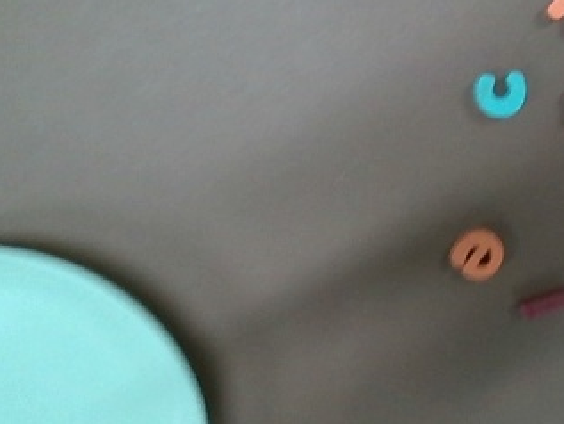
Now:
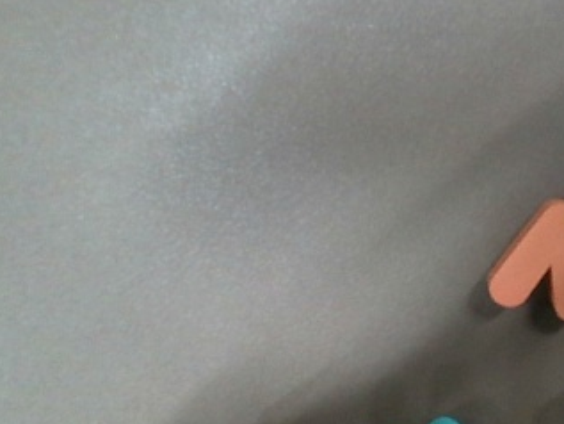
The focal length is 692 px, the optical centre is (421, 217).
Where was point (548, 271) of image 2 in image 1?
out of view
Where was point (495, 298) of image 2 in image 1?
[549, 14]
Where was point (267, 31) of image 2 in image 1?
out of view
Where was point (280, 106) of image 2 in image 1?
out of view
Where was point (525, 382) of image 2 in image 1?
[553, 59]
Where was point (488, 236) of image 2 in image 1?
out of view
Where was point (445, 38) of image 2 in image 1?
out of view
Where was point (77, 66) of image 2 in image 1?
out of view
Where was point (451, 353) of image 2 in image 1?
[523, 39]
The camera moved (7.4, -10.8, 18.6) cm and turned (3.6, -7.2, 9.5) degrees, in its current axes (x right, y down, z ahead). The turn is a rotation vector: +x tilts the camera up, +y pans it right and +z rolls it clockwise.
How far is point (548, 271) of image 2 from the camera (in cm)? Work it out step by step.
Same point in image 1: out of view, so can't triangulate
Depth by eye ≈ 14.6 cm
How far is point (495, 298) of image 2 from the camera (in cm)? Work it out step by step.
Same point in image 1: (549, 14)
Lens distortion: small
Corrected for the turn = (549, 14) rotated by (-3.6, 7.2, -9.5) degrees = (605, 30)
Shift in y = 30 − 298 = -268 px
Pixels from centre = 30 − 217 = -187 px
Depth = (focal length × move down − pixels from centre × move ahead) ÷ shift = (692 × (-10.8) − (-187) × 18.6) ÷ (-268) = (-7473.6 − (-3478.2)) ÷ (-268) = -3995.4 ÷ (-268) = 14.9 cm
